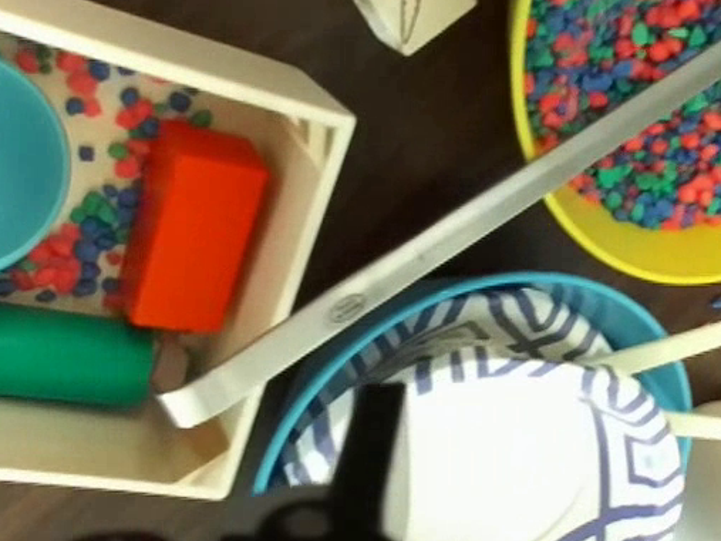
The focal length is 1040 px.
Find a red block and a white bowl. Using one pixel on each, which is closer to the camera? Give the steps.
Red block: at (195, 227), depth ≈ 32.2 cm
White bowl: at (518, 460), depth ≈ 40.8 cm
Comparison: 32.2 < 40.8
Answer: red block
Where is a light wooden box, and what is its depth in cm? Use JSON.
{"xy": [71, 26], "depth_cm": 27.3}
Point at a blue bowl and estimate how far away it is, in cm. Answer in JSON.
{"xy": [633, 319], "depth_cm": 37.8}
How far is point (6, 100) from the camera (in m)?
0.296
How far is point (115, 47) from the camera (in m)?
0.269
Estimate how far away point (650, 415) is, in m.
0.361
